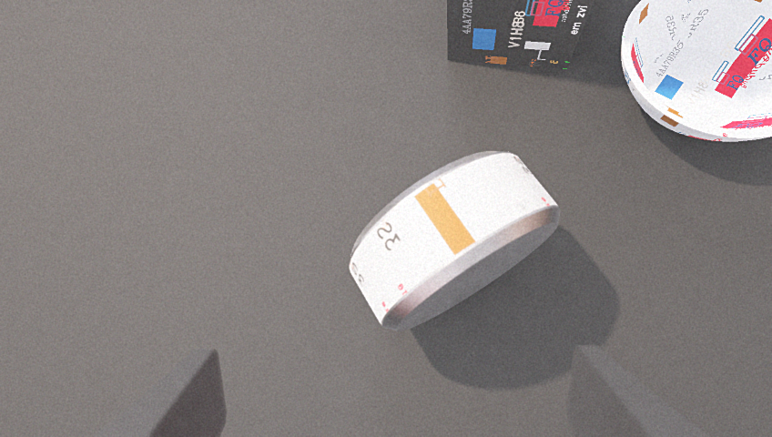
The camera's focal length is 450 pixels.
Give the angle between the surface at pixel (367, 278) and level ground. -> 61°.
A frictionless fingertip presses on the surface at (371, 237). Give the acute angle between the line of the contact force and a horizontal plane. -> 49°.
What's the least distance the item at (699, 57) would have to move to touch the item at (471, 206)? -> 7.2 centimetres.
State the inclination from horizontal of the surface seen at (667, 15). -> 59°.
